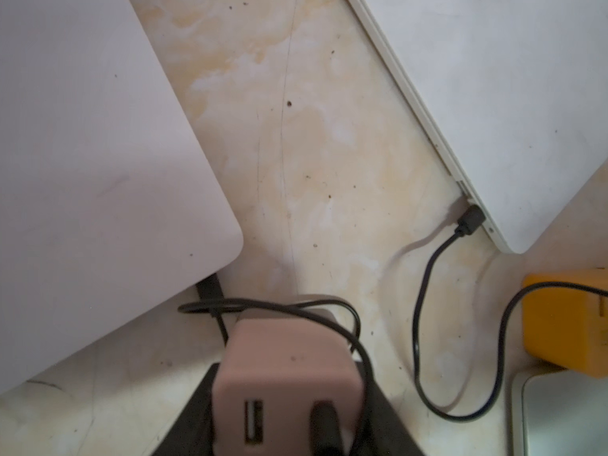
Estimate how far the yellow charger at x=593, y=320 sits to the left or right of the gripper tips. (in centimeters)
16.4 to the right
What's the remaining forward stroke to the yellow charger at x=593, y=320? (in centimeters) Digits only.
4.2
